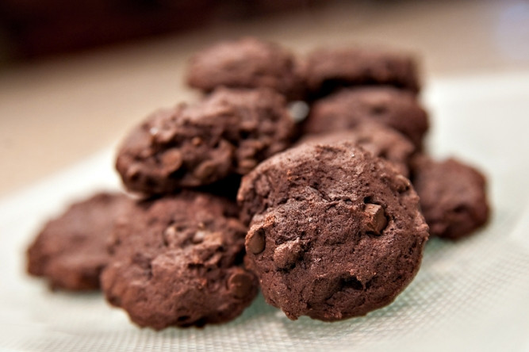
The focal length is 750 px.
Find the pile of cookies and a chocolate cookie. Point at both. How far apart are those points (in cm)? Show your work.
Pile of cookies: at (268, 193), depth ≈ 23.4 cm
Chocolate cookie: at (331, 231), depth ≈ 22.0 cm
Gap in the image plane ≈ 2.1 cm
Depth gap = 23.4 - 22.0 = 1.4 cm
Total distance = sqrt(gap in the image plane^2 + depth gap^2) = sqrt(2.1^2 + 1.4^2) = 2.5 cm
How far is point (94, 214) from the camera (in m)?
0.313
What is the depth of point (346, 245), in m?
0.219
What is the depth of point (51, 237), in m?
0.308
